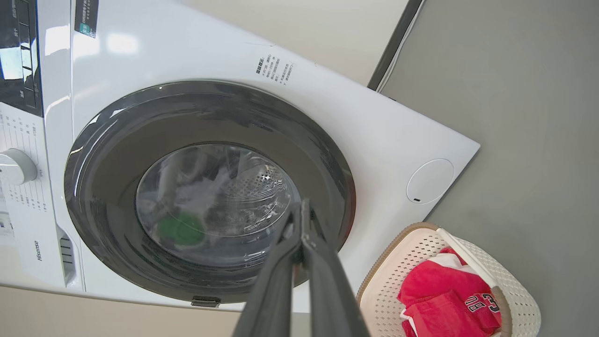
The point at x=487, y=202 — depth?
Close to 419 mm.
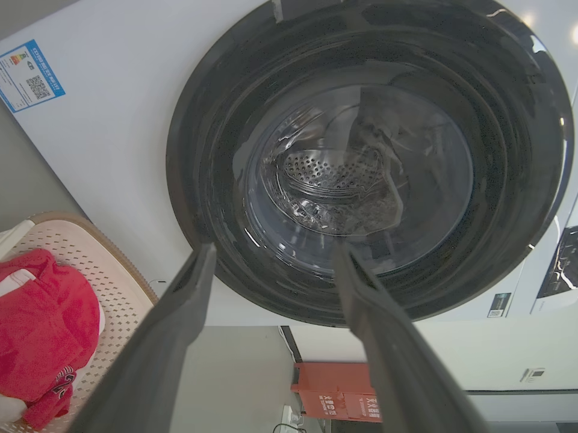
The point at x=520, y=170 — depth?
Close to 328 mm.
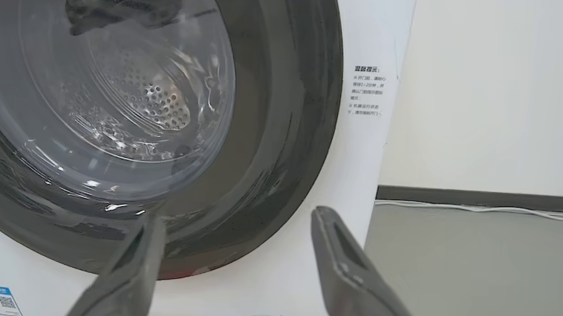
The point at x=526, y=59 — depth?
Close to 769 mm.
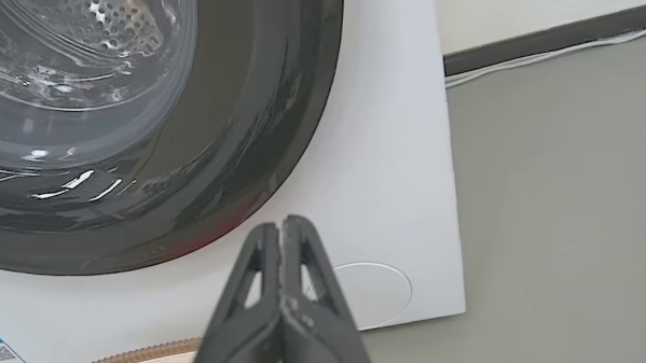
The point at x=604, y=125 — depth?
Close to 725 mm.
